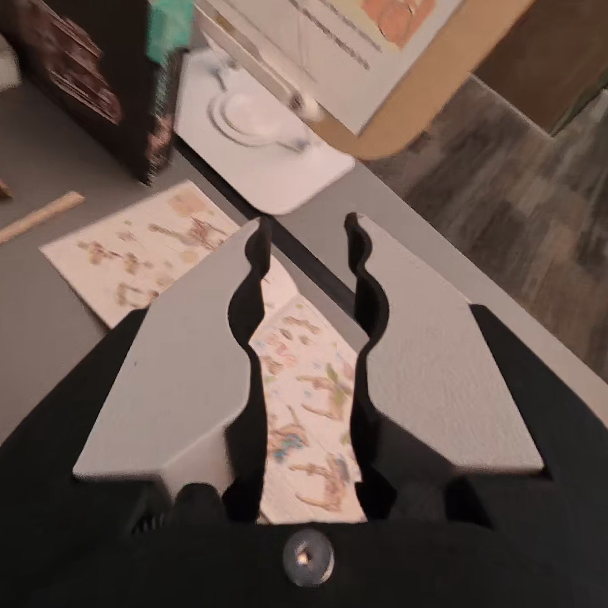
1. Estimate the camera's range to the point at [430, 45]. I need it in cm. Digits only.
25.8
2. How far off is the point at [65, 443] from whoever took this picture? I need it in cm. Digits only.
7.1
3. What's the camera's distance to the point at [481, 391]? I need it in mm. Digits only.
77
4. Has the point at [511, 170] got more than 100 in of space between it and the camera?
nope
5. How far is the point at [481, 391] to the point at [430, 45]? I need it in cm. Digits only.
26.1
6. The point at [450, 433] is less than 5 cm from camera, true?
nope
